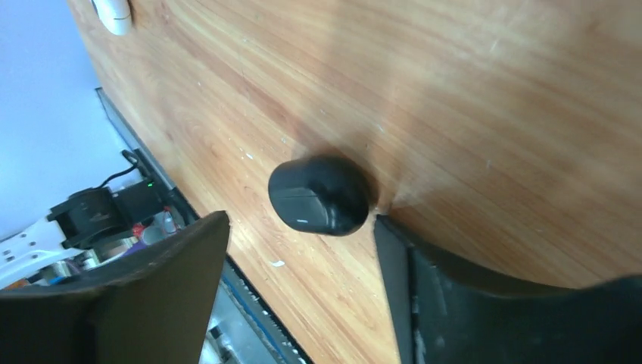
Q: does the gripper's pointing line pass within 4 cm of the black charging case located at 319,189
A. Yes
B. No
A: A
